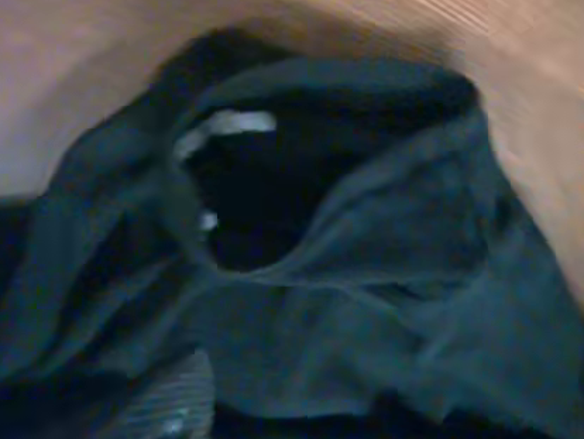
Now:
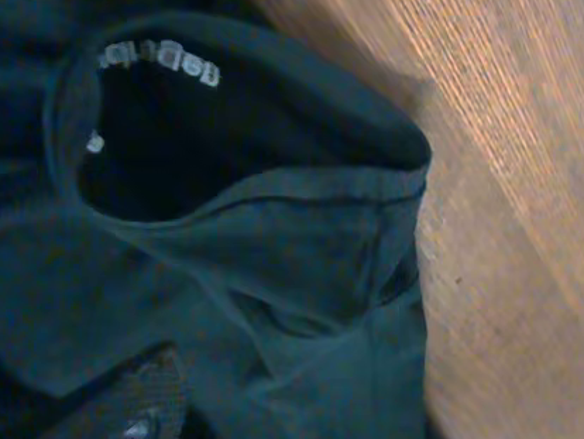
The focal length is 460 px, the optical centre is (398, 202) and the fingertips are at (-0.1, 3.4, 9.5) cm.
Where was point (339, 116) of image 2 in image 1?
[382, 99]
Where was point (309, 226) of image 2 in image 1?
[402, 204]
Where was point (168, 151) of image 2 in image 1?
[263, 199]
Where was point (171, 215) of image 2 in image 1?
[291, 246]
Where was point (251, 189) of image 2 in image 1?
[341, 196]
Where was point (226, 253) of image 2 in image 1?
[347, 257]
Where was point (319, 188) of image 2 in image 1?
[394, 168]
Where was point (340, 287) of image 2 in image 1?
[452, 242]
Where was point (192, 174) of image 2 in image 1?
[290, 208]
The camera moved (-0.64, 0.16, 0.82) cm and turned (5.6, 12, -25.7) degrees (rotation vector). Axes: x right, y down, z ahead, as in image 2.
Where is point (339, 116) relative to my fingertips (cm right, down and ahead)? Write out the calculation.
Same point in image 1: (382, 99)
Lens distortion: small
Without the rotation = (382, 99) rotated by (-5.6, -12, 25.7) degrees = (325, 124)
Shift in x = 325 − 339 = -14 px
Pixels from centre = 325 − 398 = -73 px
Depth = (focal length × move right − pixels from centre × move ahead) ÷ shift = (460 × (-0.64) − (-73) × 0.82) ÷ (-14) = (-294.4 − (-59.86)) ÷ (-14) = -234.54 ÷ (-14) = 16.8 cm
Right of the camera = (x − centre x) × depth ÷ focal length = (339 − 398) × 16.8 ÷ 460 = -2.2 cm
Down from the camera = (y − centre y) × depth ÷ focal length = (116 − 202) × 16.8 ÷ 460 = -3.1 cm
From the fingertips = (right, down, depth) − fingertips = (-2.2, -3.1, 16.8) − (-0.1, 3.4, 9.5) = (-2.1, -6.5, 7.3) cm
Between the fingers? no
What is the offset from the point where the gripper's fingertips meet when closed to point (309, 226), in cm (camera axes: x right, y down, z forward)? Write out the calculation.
Same point in image 1: (402, 204)
Lens distortion: small
Without the rotation = (402, 204) rotated by (-5.6, -12, 25.7) degrees = (296, 228)
Shift in x = 296 − 309 = -13 px
Pixels from centre = 296 − 398 = -102 px
Depth = (focal length × move right − pixels from centre × move ahead) ÷ shift = (460 × (-0.64) − (-102) × 0.82) ÷ (-13) = (-294.4 − (-83.64)) ÷ (-13) = -210.76 ÷ (-13) = 16.2 cm
Right of the camera = (x − centre x) × depth ÷ focal length = (309 − 398) × 16.2 ÷ 460 = -3.1 cm
Down from the camera = (y − centre y) × depth ÷ focal length = (226 − 202) × 16.2 ÷ 460 = 0.8 cm
From the fingertips = (right, down, depth) − fingertips = (-3.1, 0.8, 16.2) − (-0.1, 3.4, 9.5) = (-3.0, -2.6, 6.7) cm
Between the fingers? no
